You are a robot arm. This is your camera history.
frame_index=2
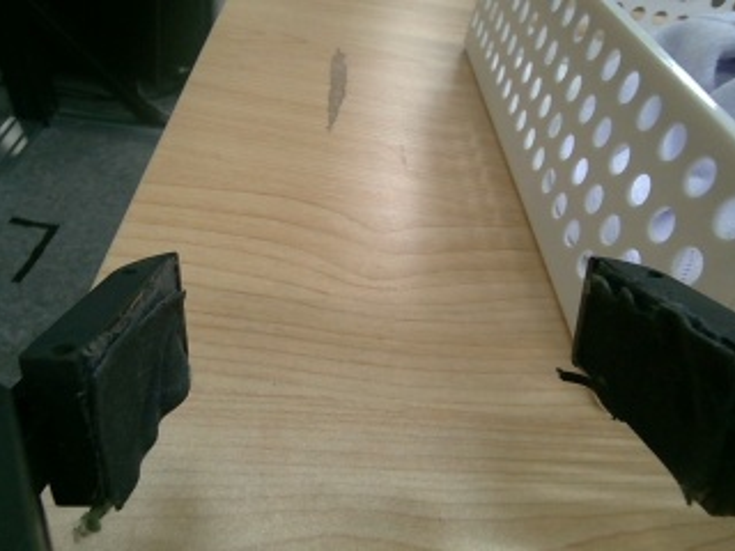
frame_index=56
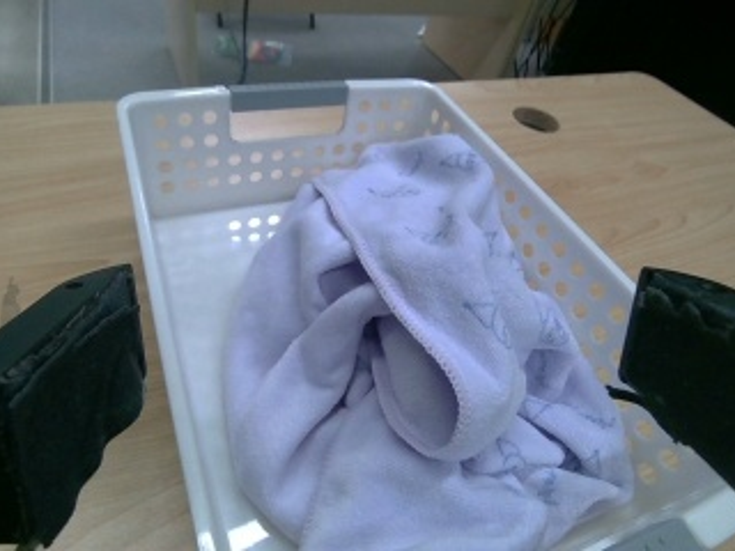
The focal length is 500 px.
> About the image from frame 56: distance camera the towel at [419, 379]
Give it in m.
0.201
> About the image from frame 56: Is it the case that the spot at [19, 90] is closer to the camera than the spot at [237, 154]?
nope
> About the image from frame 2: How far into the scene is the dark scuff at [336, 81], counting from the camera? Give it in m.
0.263
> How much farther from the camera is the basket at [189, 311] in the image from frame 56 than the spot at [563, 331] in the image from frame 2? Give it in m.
0.103
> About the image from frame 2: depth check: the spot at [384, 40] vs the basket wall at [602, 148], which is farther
spot at [384, 40]
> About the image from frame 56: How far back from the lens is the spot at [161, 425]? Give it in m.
0.230
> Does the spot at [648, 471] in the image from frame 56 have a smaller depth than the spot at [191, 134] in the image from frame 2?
nope
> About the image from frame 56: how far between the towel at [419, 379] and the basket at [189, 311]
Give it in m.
0.144
